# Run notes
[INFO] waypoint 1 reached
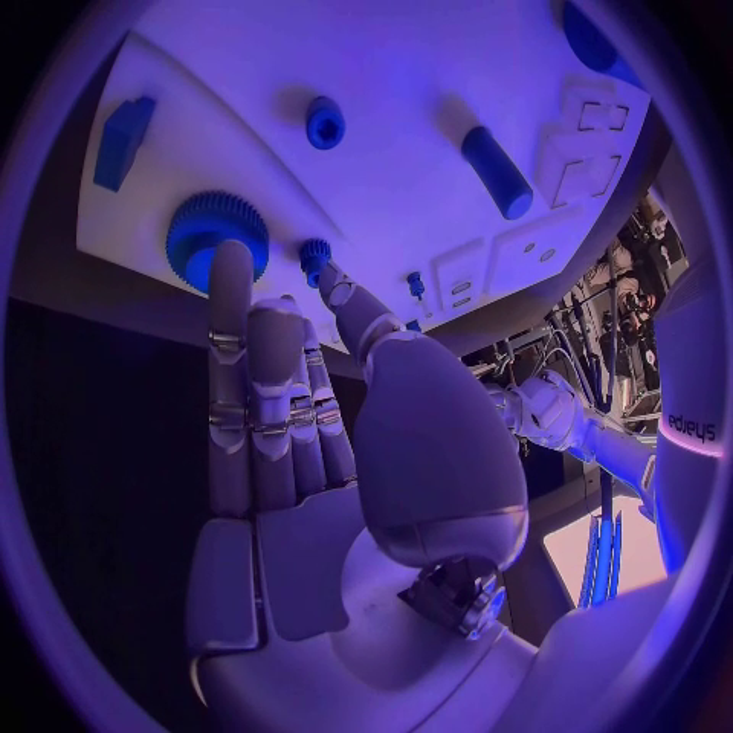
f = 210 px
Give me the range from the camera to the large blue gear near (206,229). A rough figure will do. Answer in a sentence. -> In camera coordinates, the large blue gear near (206,229) has a depth of 0.07 metres.
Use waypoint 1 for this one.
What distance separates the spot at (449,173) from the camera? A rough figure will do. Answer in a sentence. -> By my estimate, the spot at (449,173) is 0.09 metres from the camera.
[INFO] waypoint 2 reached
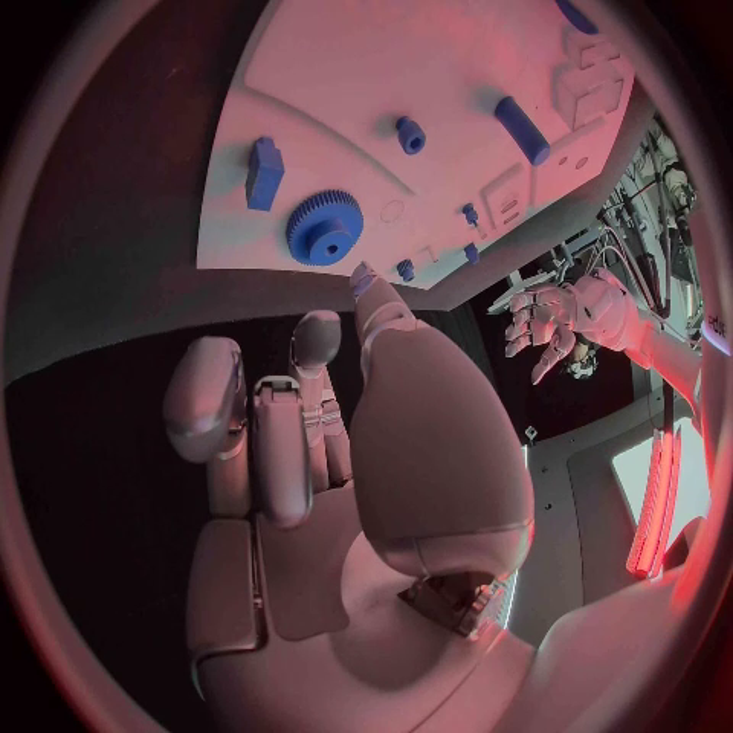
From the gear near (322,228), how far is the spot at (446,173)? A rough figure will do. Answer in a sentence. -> The distance from the gear near (322,228) to the spot at (446,173) is 0.11 metres.
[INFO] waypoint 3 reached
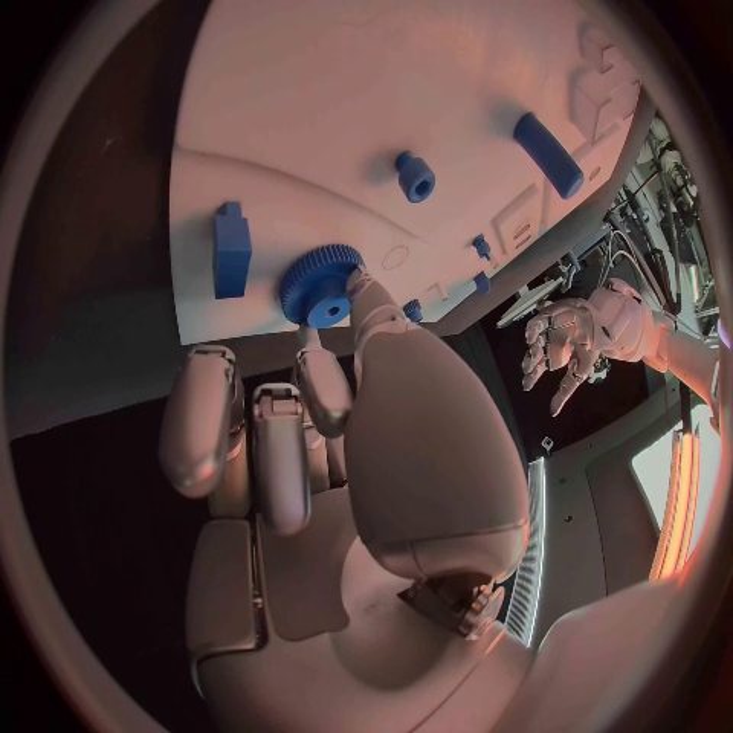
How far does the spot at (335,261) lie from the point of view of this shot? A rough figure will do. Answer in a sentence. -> The z-distance from the camera to the spot at (335,261) is 0.11 metres.
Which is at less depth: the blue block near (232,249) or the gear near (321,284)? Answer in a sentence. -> Between the blue block near (232,249) and the gear near (321,284), the one that comes first in depth is the blue block.
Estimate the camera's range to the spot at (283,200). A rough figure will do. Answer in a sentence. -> The range from the camera to the spot at (283,200) is 0.07 metres.
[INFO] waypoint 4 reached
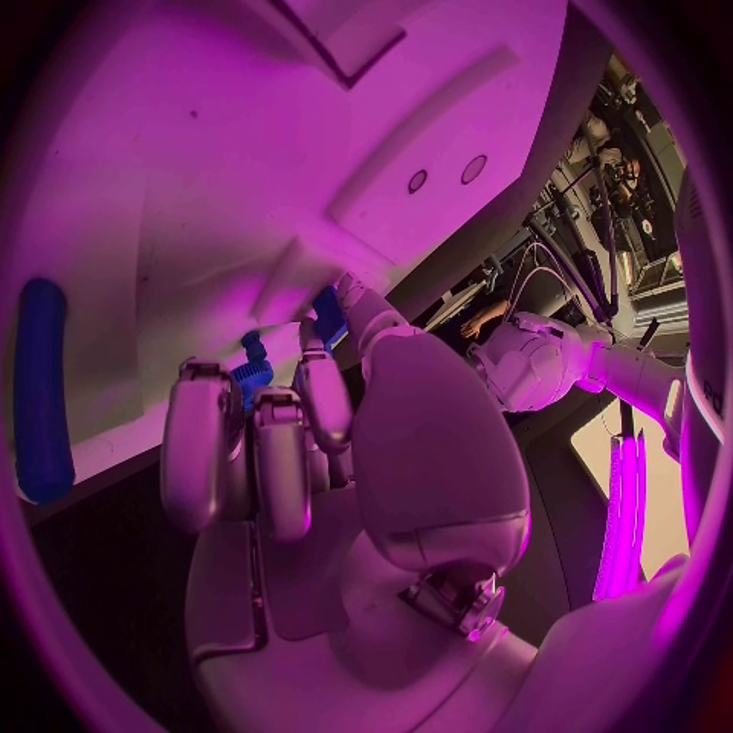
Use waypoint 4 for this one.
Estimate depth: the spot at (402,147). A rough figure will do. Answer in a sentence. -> The spot at (402,147) sits 0.07 metres from the camera.
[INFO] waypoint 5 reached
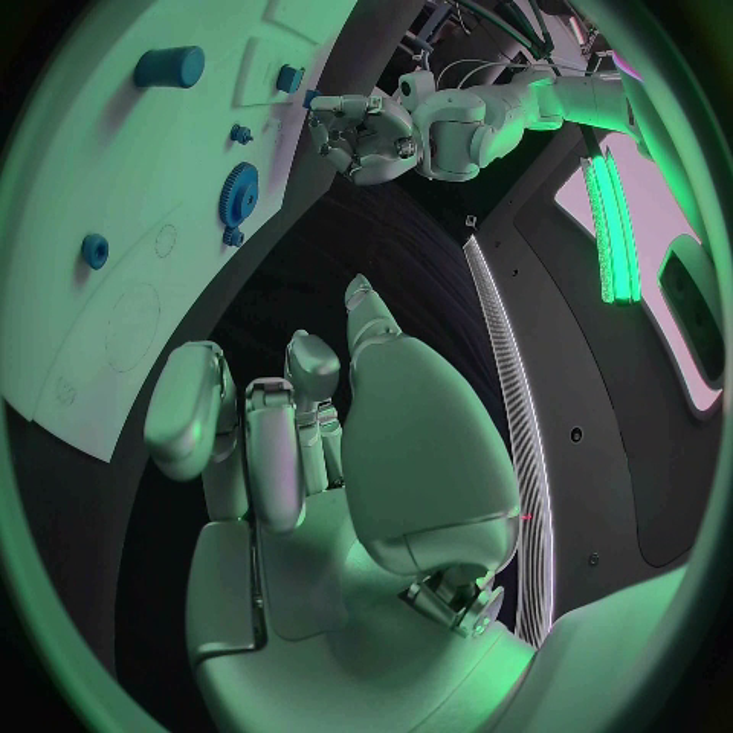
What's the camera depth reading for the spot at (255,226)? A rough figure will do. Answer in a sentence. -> The image puts the spot at (255,226) at a depth of 0.27 metres.
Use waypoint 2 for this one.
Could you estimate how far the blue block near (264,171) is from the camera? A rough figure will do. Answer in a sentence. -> The estimated depth of the blue block near (264,171) from the camera is 0.07 metres.
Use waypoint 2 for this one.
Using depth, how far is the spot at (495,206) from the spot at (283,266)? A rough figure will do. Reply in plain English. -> Straight-line distance, the spot at (495,206) to the spot at (283,266): 0.24 metres.
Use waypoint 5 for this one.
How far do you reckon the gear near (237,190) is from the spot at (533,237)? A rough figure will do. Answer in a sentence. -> Measured point to point, the gear near (237,190) and the spot at (533,237) are 2.61 metres apart.
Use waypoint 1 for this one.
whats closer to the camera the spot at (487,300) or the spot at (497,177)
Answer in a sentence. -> Comparing the spot at (487,300) and the spot at (497,177), the smaller distance from the camera belongs to the spot at (497,177).
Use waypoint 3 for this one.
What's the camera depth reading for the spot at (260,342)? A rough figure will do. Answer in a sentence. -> From the lens, the spot at (260,342) is about 0.17 metres away.
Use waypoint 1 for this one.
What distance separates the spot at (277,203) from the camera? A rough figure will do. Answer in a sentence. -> The camera sees the spot at (277,203) at a depth of 0.09 metres.
